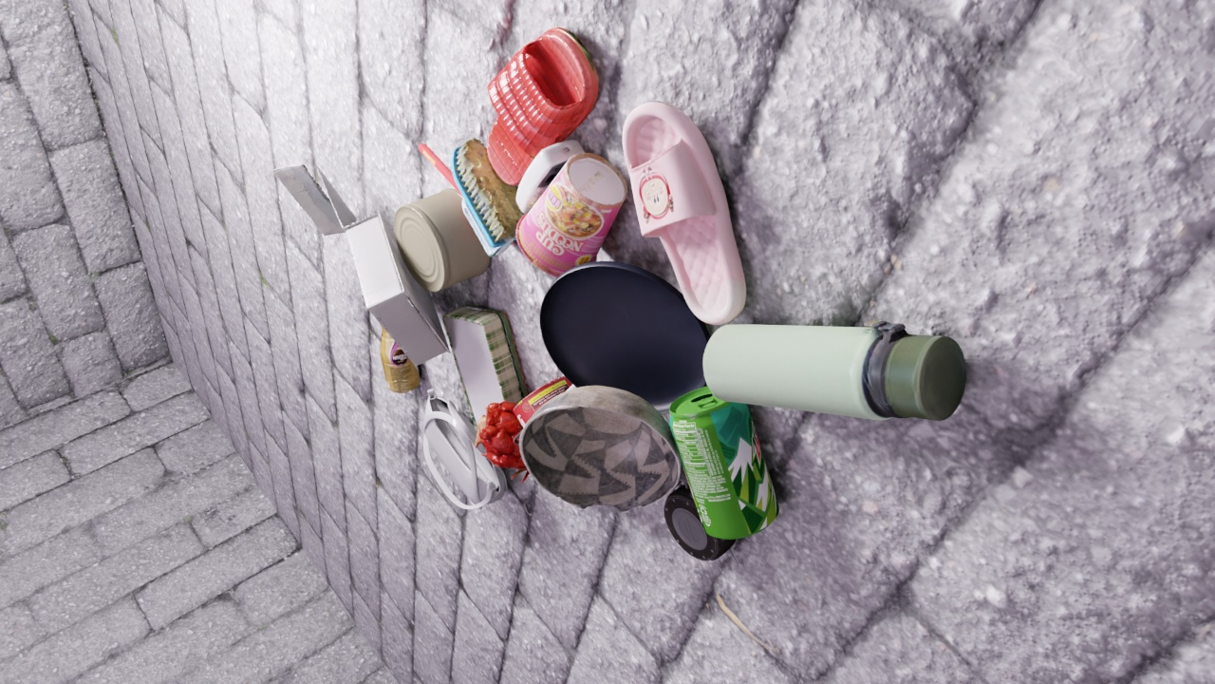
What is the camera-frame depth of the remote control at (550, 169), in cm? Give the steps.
Edge pixels: (577, 140), (517, 204)
Actual size across the view: about 9.6 cm
Size in the image = sqrt((577 - 517)^2 + (204 - 140)^2) = 88 px
Focal length: about 870 px
Distance = focal length * actual size / size in the image = 870 * 9.6 / 88 = 94.9 cm
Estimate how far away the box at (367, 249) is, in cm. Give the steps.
Edge pixels: (302, 166), (434, 357)
Actual size across the view: about 34.9 cm
Size in the image = sqrt((434 - 302)^2 + (357 - 166)^2) = 232 px
Distance = focal length * actual size / size in the image = 870 * 34.9 / 232 = 130.9 cm
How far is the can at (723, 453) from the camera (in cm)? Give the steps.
Edge pixels: (700, 388), (747, 537)
Actual size across the view: about 16.2 cm
Size in the image = sqrt((747 - 700)^2 + (537 - 388)^2) = 156 px
Distance = focal length * actual size / size in the image = 870 * 16.2 / 156 = 90.3 cm
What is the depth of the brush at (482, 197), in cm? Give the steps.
Edge pixels: (459, 146), (513, 242)
Actual size across the view: about 13.7 cm
Size in the image = sqrt((513 - 459)^2 + (242 - 146)^2) = 110 px
Distance = focal length * actual size / size in the image = 870 * 13.7 / 110 = 108.4 cm
